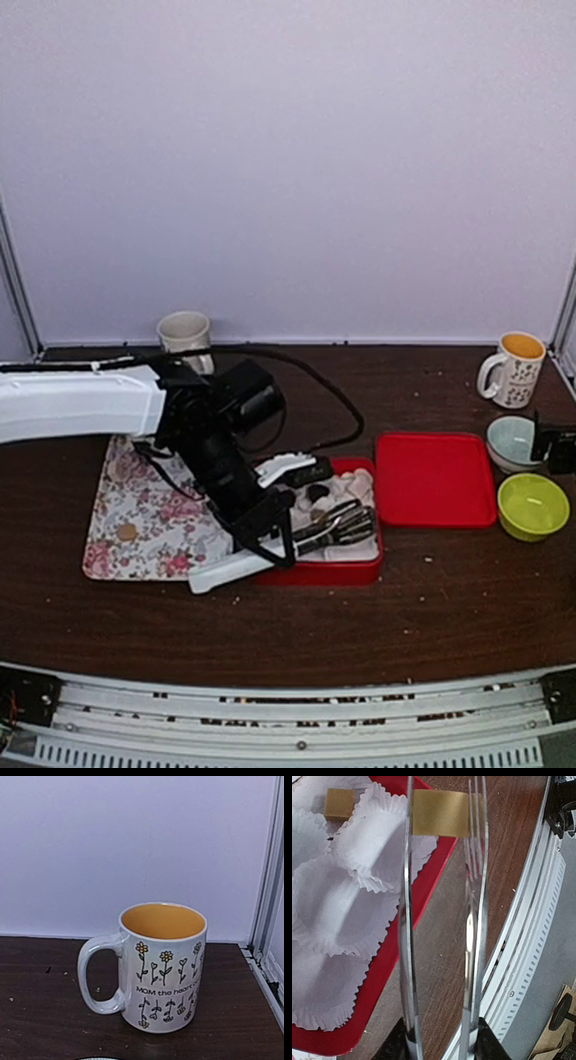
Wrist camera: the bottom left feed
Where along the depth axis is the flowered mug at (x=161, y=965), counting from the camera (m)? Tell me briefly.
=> I'd estimate 0.278 meters.
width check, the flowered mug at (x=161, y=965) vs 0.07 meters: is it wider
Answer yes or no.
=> Yes
